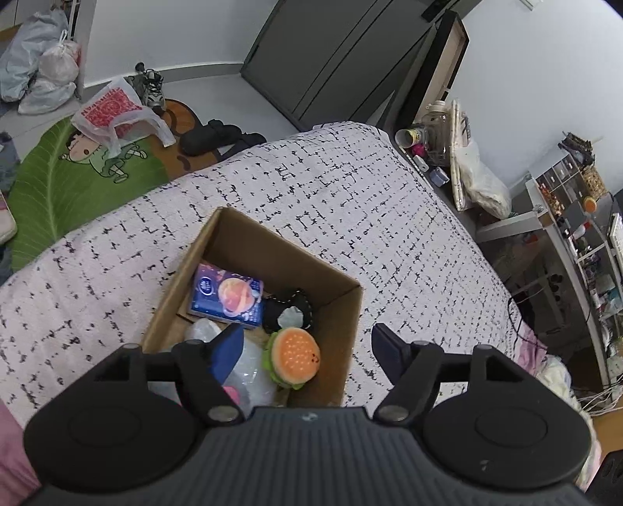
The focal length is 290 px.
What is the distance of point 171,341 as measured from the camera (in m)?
0.248

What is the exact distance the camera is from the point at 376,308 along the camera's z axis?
395mm

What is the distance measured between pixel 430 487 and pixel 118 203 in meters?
0.920

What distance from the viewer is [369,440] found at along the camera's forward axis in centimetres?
5.1

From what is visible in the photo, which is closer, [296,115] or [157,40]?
[157,40]

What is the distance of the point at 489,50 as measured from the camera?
28.15 inches

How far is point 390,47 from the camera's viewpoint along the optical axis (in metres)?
0.928

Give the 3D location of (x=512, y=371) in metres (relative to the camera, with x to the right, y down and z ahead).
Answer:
(0.064, 0.035, 0.070)

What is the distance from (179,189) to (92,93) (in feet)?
3.295

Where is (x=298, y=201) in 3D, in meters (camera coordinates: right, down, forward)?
(-0.014, -0.086, 0.423)

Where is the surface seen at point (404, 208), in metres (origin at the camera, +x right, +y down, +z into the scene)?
(0.196, -0.106, 0.566)

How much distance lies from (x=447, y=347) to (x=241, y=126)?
117.9 cm

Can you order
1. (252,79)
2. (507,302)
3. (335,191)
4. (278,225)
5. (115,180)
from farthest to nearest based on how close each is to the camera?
(252,79) > (115,180) > (507,302) > (335,191) > (278,225)

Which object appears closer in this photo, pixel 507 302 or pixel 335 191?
pixel 335 191

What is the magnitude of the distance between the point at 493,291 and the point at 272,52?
146.1cm

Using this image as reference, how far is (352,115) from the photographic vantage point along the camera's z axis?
1193mm

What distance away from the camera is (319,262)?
26.7 centimetres

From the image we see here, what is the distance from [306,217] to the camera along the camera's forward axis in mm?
419

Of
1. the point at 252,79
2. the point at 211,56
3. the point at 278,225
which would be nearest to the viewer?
the point at 278,225

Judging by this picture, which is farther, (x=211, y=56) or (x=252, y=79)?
(x=252, y=79)

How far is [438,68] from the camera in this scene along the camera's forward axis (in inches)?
26.07

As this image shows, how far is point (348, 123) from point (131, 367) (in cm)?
69.4

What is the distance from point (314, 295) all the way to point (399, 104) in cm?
69.6
